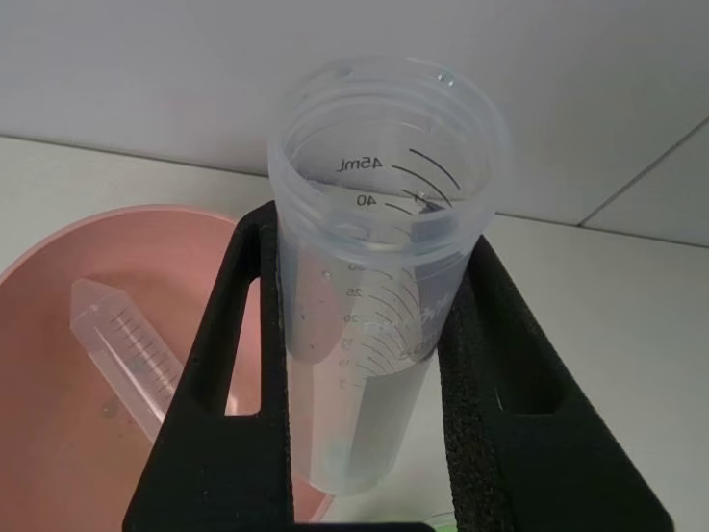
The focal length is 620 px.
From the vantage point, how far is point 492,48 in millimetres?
253

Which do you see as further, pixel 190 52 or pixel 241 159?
pixel 241 159

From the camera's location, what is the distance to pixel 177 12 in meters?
0.238

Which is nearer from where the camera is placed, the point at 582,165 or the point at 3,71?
the point at 3,71

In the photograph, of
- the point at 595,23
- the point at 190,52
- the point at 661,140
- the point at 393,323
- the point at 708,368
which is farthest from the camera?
the point at 708,368

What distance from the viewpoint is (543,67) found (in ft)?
0.861

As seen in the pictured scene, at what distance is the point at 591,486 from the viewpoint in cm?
7.1

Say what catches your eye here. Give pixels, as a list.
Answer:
- clear graduated tube (380, 289)

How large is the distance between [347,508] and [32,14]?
260 millimetres

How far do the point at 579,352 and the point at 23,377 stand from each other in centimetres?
28.7

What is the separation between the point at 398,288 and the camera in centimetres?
9.8

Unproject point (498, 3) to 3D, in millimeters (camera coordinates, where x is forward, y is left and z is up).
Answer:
(230, -53, 97)

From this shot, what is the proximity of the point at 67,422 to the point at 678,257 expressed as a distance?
363 mm

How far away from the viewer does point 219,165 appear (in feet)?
1.138

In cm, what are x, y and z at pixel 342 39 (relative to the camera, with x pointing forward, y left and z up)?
(25.1, 0.5, 9.2)

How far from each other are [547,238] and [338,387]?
29.5 centimetres

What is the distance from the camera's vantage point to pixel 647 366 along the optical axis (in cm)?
36.9

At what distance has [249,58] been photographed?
262mm
